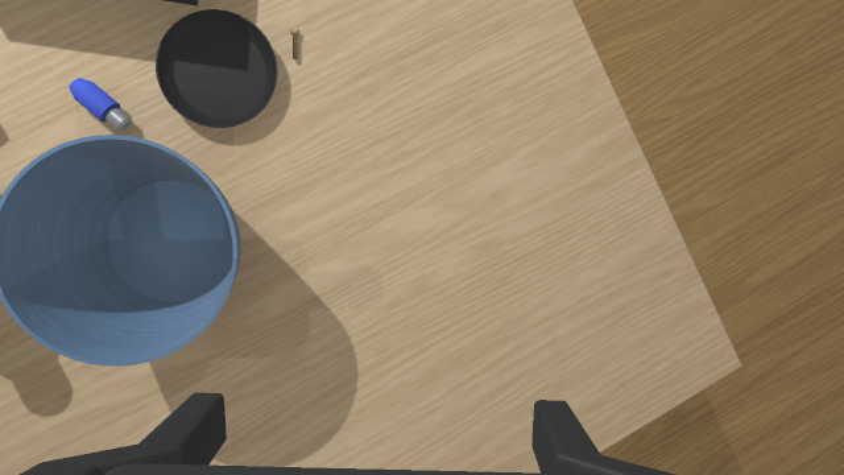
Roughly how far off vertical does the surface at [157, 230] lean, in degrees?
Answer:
90
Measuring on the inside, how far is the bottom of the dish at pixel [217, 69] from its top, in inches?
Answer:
0.4
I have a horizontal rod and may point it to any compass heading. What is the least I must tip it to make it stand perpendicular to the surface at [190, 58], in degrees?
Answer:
90
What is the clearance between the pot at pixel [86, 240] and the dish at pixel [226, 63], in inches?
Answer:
1.5
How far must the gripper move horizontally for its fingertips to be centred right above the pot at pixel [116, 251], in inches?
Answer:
5.6
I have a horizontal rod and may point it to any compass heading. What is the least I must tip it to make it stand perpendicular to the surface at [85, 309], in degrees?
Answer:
11
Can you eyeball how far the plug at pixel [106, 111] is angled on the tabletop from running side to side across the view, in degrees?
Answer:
41
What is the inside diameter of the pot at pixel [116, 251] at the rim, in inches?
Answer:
5.0
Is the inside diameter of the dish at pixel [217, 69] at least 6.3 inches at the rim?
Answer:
No.
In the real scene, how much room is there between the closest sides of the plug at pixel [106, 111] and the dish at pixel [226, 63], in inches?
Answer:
1.2
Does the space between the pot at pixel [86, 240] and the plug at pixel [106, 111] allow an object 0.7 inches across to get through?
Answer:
Yes.
